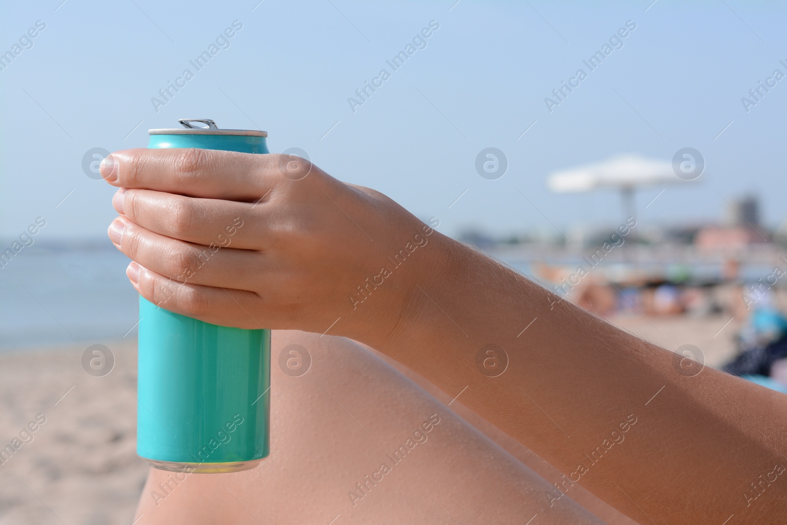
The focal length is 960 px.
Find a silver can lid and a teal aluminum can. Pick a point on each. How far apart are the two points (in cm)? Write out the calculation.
Silver can lid: at (206, 128), depth ≈ 45.2 cm
Teal aluminum can: at (203, 361), depth ≈ 46.4 cm
Gap across the image ≈ 11.1 cm
Depth gap = 46.4 - 45.2 = 1.2 cm
Distance = √(gap across the image² + depth gap²) = √(11.1² + 1.2²) = 11.2 cm
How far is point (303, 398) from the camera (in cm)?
64.6
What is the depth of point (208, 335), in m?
0.461
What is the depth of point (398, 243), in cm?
43.7
